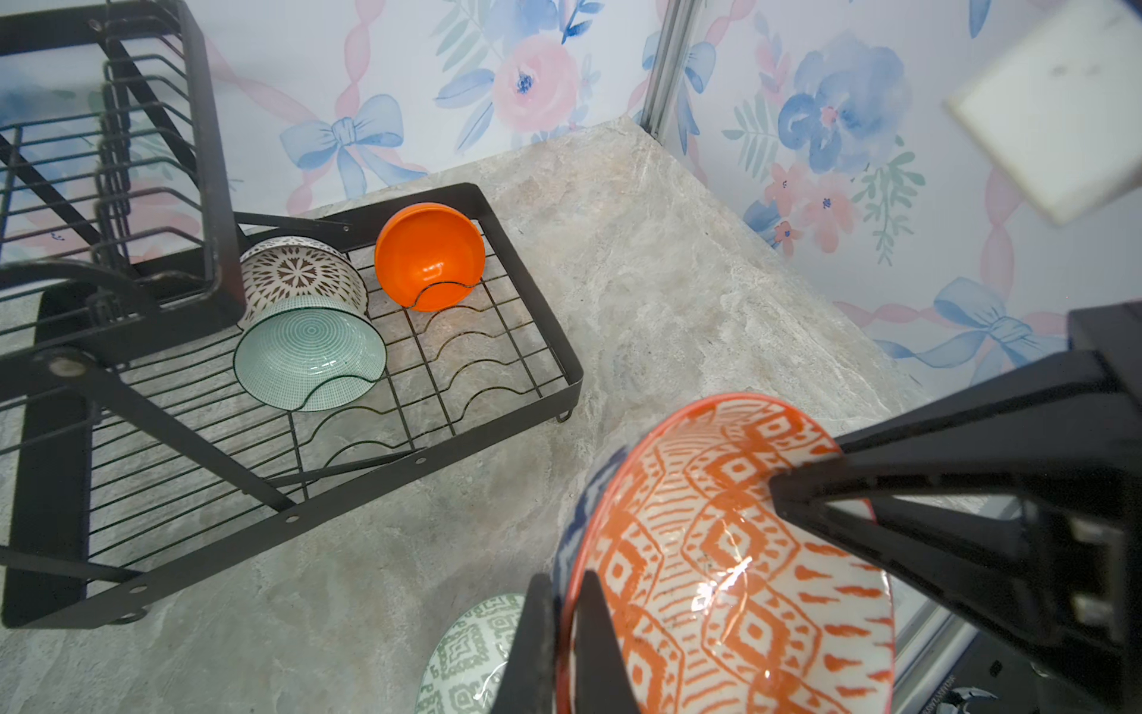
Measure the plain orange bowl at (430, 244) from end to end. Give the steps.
Actual size ≈ 11.0 cm
Opposite edges: (374, 257), (485, 257)
Apparent size = 485 − 374 = 111 px
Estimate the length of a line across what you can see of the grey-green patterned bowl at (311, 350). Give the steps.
Actual size ≈ 11.0 cm
Opposite edges: (269, 405), (351, 309)
Apparent size = √((351 − 269)² + (405 − 309)²) = 126 px
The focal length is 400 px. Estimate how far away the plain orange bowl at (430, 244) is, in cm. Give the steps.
Depth = focal length × actual size / apparent size = 400 × 11.0 / 111 = 39.6 cm
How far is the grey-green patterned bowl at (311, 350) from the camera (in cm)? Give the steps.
Depth = focal length × actual size / apparent size = 400 × 11.0 / 126 = 34.9 cm
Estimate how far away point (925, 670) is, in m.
0.334
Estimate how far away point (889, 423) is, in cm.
12.2
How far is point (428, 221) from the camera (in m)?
0.399
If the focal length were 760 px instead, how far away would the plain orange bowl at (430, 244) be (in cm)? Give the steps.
Depth = focal length × actual size / apparent size = 760 × 11.0 / 111 = 75.3 cm
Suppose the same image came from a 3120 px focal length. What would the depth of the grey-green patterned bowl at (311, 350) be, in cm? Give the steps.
Depth = focal length × actual size / apparent size = 3120 × 11.0 / 126 = 272.4 cm
